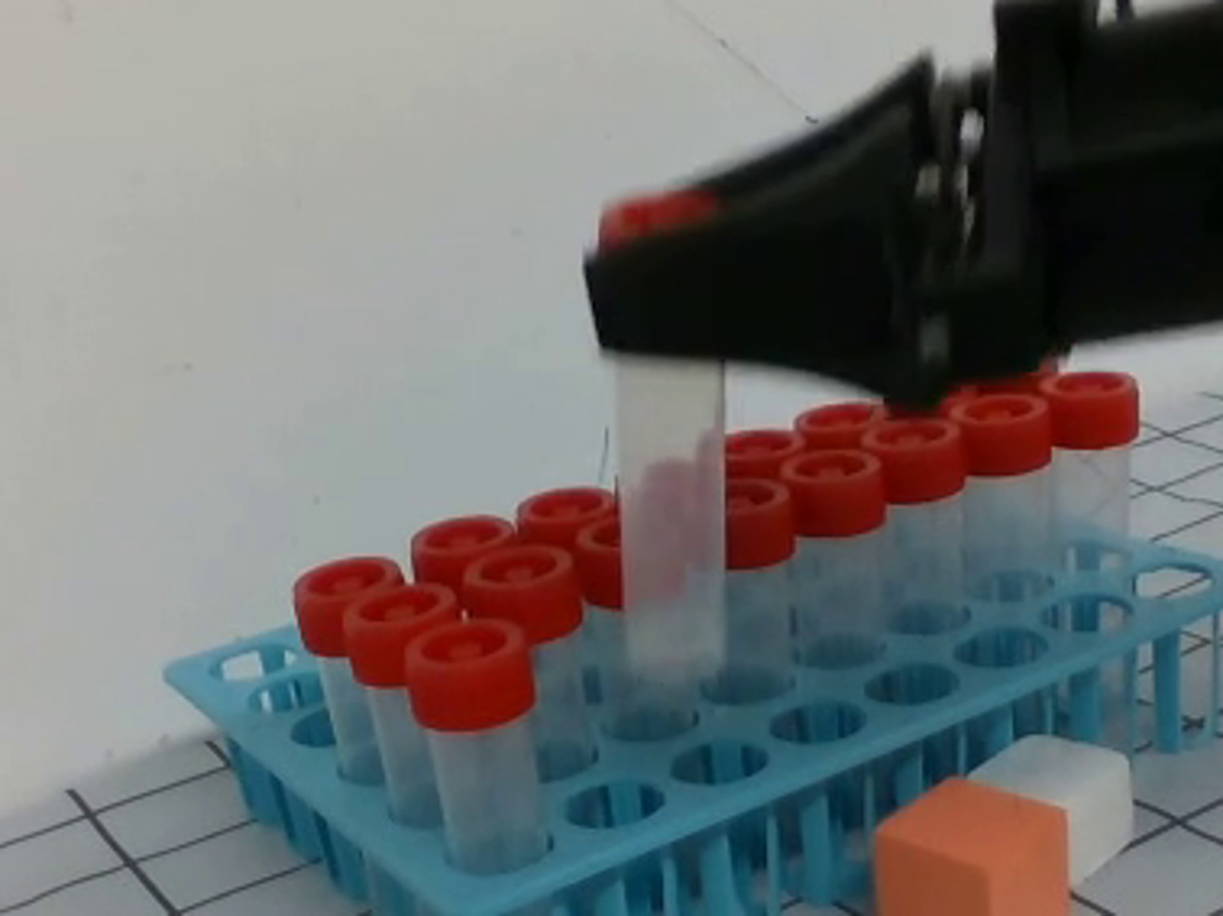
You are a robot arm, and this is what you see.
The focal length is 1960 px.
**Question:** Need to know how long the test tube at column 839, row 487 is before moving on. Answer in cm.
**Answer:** Around 6 centimetres

